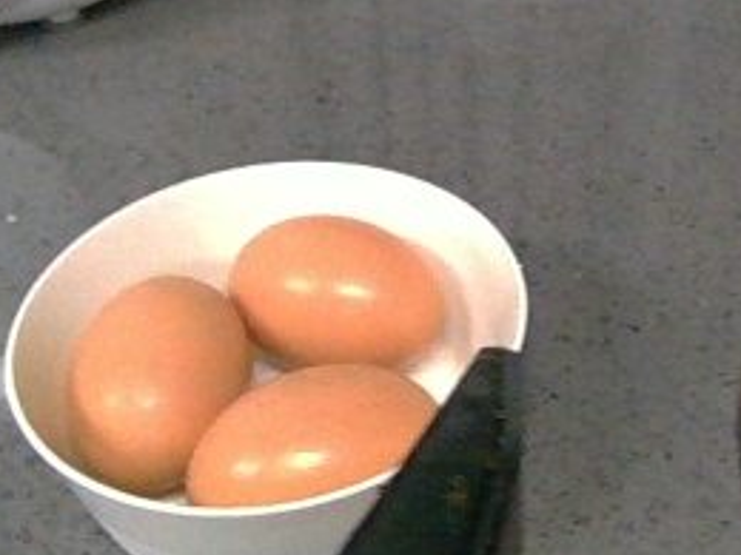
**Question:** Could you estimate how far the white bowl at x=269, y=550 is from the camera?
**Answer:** 9.0 inches.

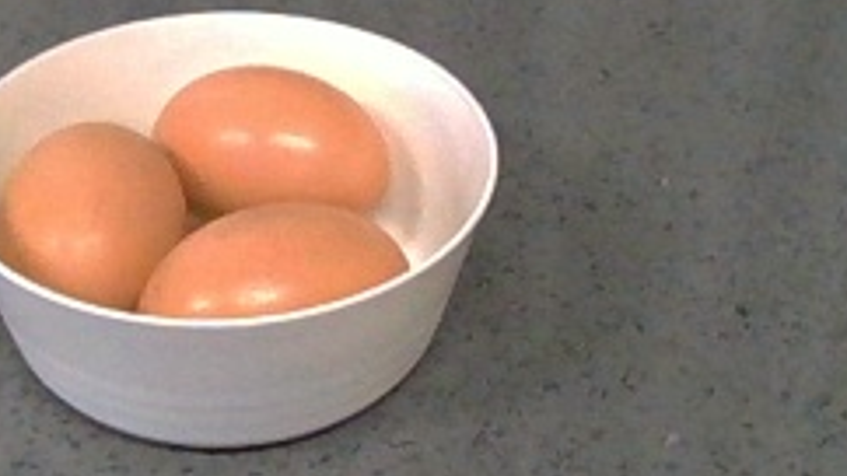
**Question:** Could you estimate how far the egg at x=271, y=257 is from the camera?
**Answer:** 10.8 inches.

